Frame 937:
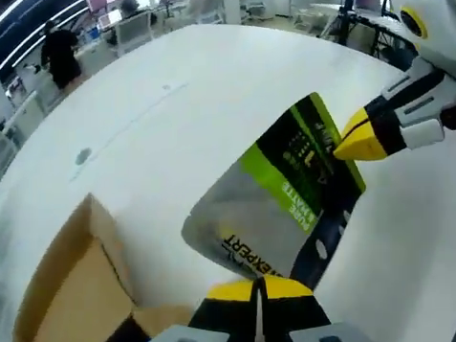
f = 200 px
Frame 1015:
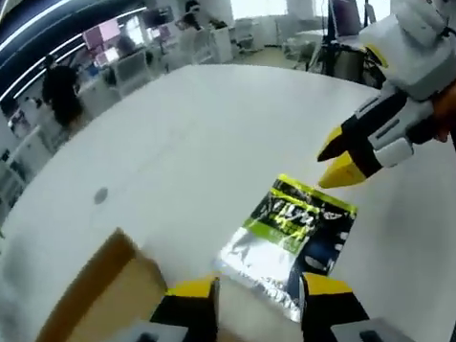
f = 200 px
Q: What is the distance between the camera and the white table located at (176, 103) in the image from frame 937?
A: 33.5 cm.
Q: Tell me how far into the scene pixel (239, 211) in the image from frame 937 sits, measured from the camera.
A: 12.0 cm.
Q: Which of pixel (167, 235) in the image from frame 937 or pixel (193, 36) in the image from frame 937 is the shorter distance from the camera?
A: Pixel (167, 235) in the image from frame 937.
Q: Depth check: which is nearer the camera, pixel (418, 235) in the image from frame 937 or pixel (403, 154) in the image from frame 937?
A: Pixel (418, 235) in the image from frame 937.
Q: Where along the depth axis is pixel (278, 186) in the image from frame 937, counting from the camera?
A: 13.6 cm.
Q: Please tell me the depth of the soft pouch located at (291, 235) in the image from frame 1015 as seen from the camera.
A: 21.9 cm.
